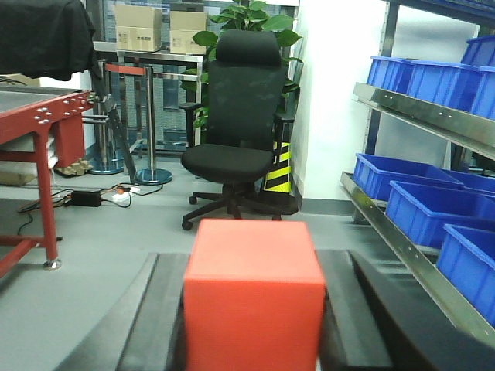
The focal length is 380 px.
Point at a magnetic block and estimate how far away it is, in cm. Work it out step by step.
Pixel: (255, 280)
Edges: (184, 294), (324, 294)
Apparent size = 324 - 184 = 140 px
Real size ≈ 3.1 cm
Distance from the camera = focal length · real size / apparent size = 380 · 3.1 / 140 = 8.4 cm
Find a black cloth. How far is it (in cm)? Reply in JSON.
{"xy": [45, 34], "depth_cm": 172.8}
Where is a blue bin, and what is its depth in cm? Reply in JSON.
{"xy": [466, 259], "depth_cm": 123.0}
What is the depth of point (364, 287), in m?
0.086
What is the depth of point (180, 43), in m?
2.774
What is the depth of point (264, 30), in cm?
259.7
